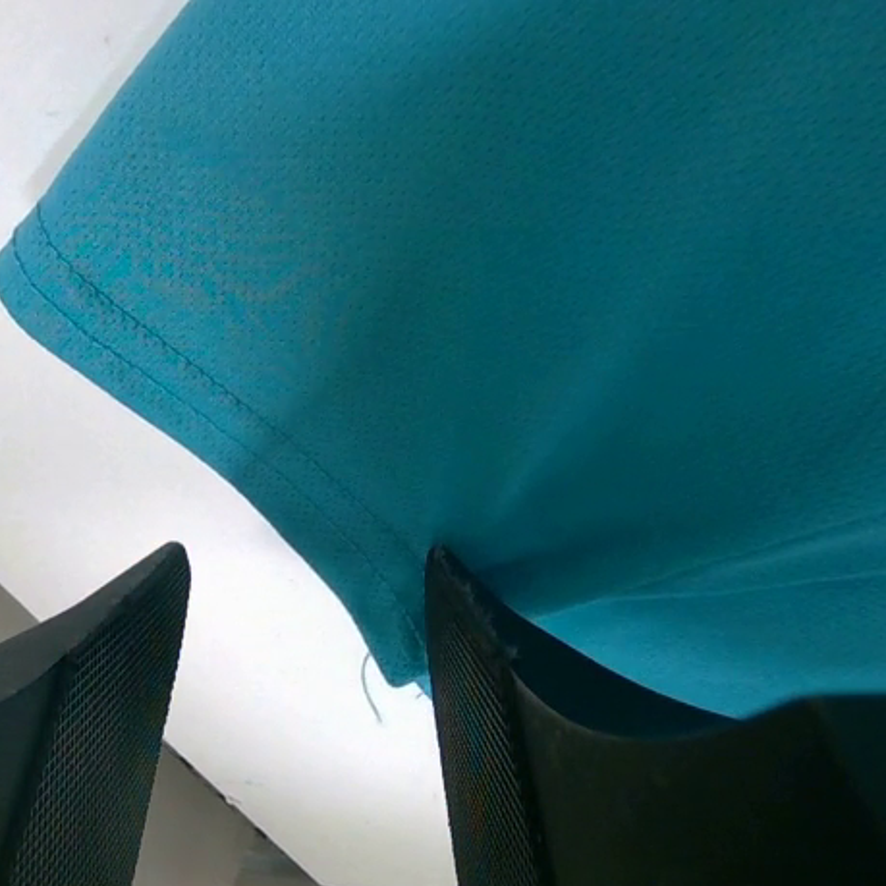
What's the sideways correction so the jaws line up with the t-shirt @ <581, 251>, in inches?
1.6 inches right to line up with the t-shirt @ <581, 251>.

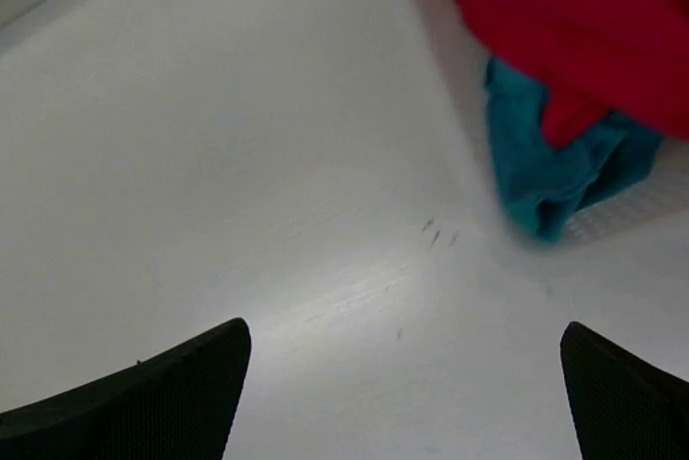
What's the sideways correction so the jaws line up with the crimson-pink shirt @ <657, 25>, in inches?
5.0 inches right to line up with the crimson-pink shirt @ <657, 25>.

